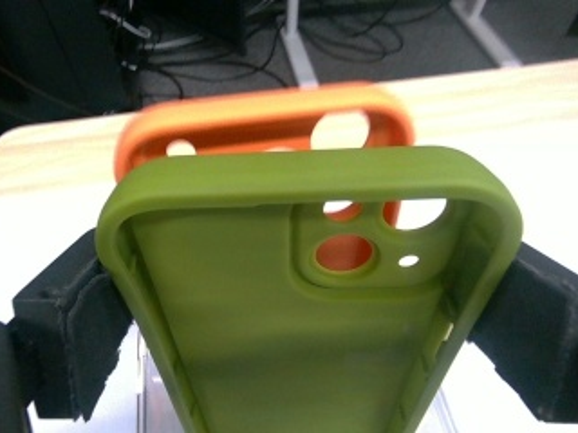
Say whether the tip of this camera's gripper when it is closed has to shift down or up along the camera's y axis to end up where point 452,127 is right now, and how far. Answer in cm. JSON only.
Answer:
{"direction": "up", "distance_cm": 8.4}

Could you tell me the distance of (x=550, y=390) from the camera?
0.071 meters

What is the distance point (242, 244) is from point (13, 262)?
23.0 cm

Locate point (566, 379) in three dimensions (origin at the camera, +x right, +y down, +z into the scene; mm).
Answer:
(46, 27, 69)

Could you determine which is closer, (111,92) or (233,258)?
(233,258)

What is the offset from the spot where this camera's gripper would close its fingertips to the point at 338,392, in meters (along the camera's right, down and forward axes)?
(0.014, 0.046, 0.005)

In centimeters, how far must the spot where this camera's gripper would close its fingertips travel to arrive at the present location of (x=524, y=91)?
35.7

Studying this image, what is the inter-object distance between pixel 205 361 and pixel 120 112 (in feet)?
4.211

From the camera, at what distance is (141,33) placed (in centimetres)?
128.1

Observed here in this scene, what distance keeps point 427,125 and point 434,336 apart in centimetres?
28.3

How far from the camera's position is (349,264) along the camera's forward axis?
89 millimetres

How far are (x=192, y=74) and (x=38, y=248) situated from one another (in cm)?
129.3

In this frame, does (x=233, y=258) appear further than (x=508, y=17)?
No

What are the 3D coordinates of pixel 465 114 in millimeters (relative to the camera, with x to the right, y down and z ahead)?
(152, -89, 353)

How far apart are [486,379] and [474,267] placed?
160 millimetres

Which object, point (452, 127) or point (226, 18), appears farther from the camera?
point (226, 18)

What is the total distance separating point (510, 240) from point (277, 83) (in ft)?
4.591

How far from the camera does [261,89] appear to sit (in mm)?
1369

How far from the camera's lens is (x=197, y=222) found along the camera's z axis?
7.4 cm

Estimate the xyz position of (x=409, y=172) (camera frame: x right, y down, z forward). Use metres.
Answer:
(0.020, -0.007, 0.068)

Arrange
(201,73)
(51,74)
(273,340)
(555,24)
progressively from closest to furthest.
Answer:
(273,340)
(51,74)
(201,73)
(555,24)

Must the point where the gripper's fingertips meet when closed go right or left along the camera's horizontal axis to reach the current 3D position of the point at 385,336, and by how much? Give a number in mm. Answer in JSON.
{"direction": "right", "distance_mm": 23}

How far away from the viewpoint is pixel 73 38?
3.274 ft

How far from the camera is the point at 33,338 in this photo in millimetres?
63

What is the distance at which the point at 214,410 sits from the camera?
127mm

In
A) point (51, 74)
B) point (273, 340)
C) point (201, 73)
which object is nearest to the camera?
point (273, 340)

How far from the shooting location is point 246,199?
2.53 inches
